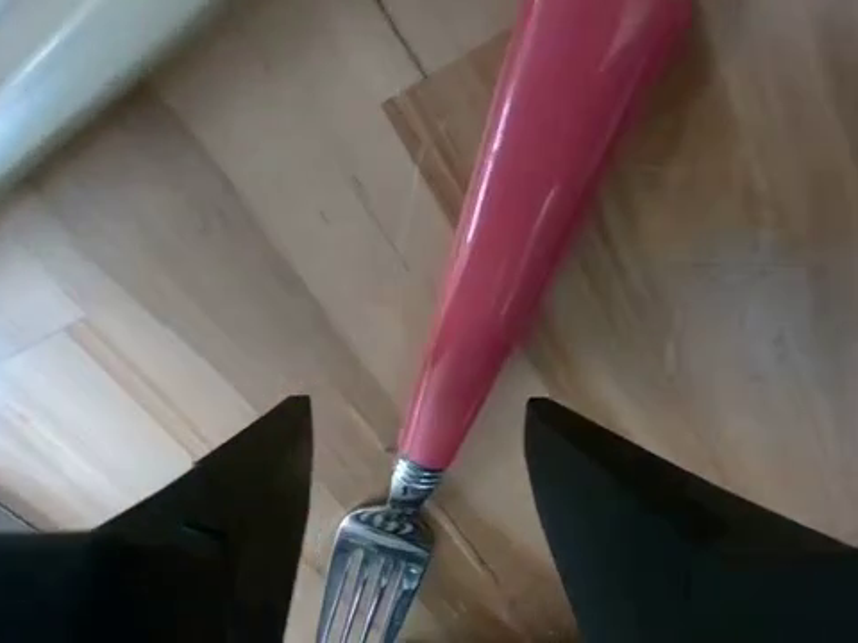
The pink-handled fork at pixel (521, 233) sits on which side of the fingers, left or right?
Right.
